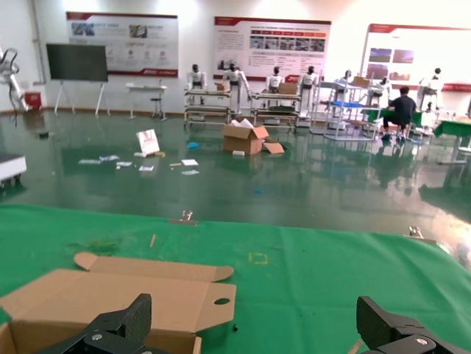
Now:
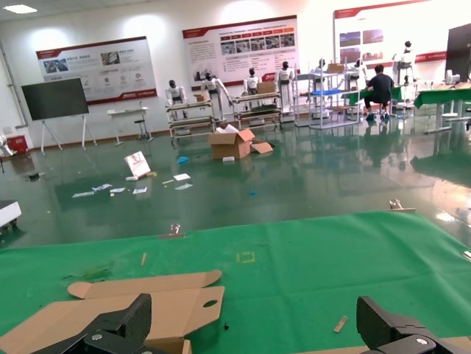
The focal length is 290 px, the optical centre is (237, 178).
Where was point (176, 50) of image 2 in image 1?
[205, 35]
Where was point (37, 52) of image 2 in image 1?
[66, 12]
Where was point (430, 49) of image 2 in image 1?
[459, 79]
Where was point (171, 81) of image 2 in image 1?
[194, 65]
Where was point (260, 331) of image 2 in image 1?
[271, 340]
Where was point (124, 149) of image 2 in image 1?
[136, 124]
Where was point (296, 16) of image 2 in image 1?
[330, 22]
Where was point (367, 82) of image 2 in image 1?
[390, 101]
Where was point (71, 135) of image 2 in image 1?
[86, 101]
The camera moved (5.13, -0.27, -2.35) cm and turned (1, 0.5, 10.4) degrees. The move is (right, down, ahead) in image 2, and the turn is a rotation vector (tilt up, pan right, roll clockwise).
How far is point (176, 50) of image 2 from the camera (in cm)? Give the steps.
In image 1: (205, 35)
Lens distortion: small
Without the rotation = (205, 35) rotated by (-1, -0.5, -10.4) degrees = (178, 49)
Disparity in x = 178 - 176 = 2 px, too small to triangulate
Estimated depth: about 659.3 cm
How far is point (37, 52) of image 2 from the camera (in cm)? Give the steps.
In image 1: (66, 12)
Lens distortion: small
Without the rotation = (66, 12) rotated by (-1, -0.5, -10.4) degrees = (37, 51)
Disparity in y = 51 - 52 = -1 px, too small to triangulate
Estimated depth: about 625.3 cm
